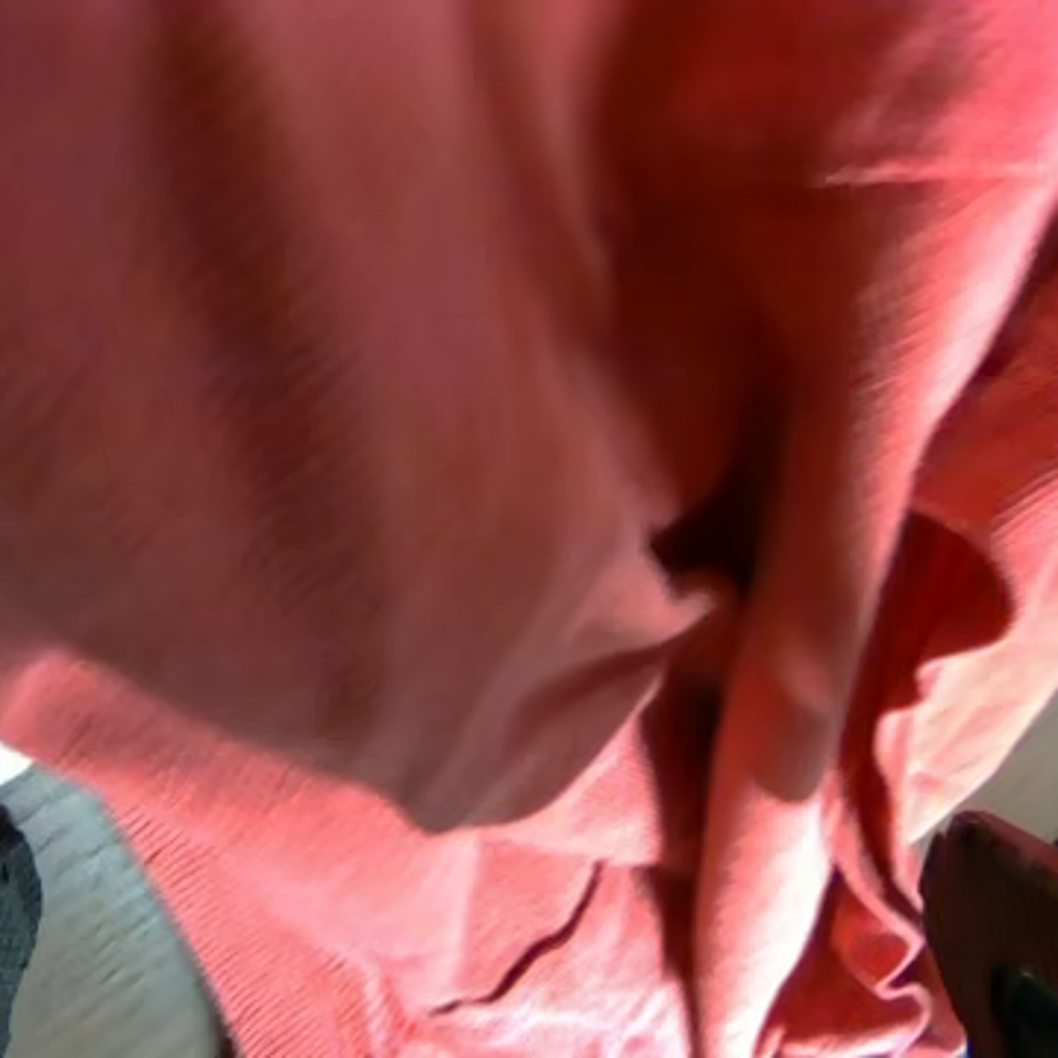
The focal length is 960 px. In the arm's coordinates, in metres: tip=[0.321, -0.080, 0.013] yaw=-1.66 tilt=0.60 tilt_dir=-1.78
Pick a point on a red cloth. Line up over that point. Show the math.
Red cloth: pixel (521, 412)
Spot straight below the gripper: (471, 867)
Gap right in the image ≈ 0.002 m
Gap up in the image ≈ 0.050 m
Image right, in the arm's axes = (cos(yaw), sin(yaw)) = (cos(-1.66), sin(-1.66)) = (-0.089, -0.996)
Image up, in the arm's axes = (-sin(yaw), cos(yaw)) = (0.996, -0.089)
Move = gap right × image right + gap up × image up = 0.002 × (-0.089, -0.996) + 0.050 × (0.996, -0.089) = (0.050, -0.006) m
New position = tip + move = (0.321, -0.080) + (0.050, -0.006) = (0.371, -0.086) m
Length of the move = √(0.050² + (-0.006)²) = 0.050 m
Lined up before the move (within 0.02 m)? 0.050 ≥ 0.02, so no
